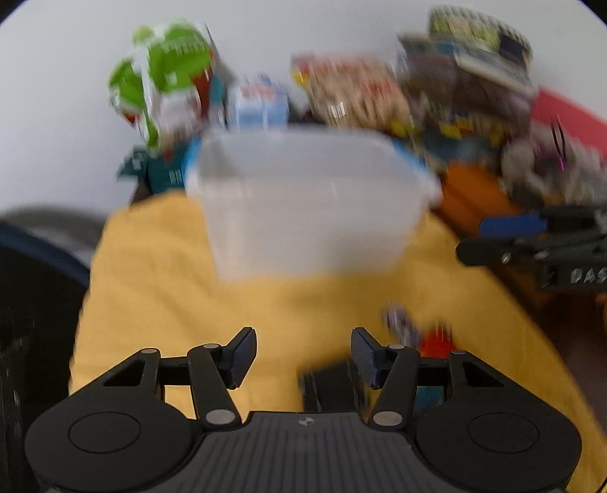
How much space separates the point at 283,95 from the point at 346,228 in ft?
1.095

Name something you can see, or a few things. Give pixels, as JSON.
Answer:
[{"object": "clear container", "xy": [307, 204]}]

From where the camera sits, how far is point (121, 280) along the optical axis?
311 mm

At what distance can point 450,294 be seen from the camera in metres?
0.340

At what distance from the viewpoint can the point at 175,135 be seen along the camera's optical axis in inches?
16.38

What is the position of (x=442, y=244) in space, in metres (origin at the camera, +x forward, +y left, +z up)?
(0.417, -0.225, 0.040)

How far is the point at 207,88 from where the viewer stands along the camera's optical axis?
1.369ft

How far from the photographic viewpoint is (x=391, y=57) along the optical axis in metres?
0.575

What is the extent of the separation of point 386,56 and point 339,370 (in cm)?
75.4

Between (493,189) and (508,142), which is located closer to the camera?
(493,189)

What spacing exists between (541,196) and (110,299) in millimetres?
685

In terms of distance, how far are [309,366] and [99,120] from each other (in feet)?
2.268

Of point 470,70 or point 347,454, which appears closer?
point 347,454

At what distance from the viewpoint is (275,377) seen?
0.809ft

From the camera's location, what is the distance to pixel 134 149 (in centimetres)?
54.3

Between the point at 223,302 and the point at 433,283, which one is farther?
the point at 433,283

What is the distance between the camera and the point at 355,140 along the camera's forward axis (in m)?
0.389

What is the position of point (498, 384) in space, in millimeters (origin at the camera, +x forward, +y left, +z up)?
(64, -58, -34)
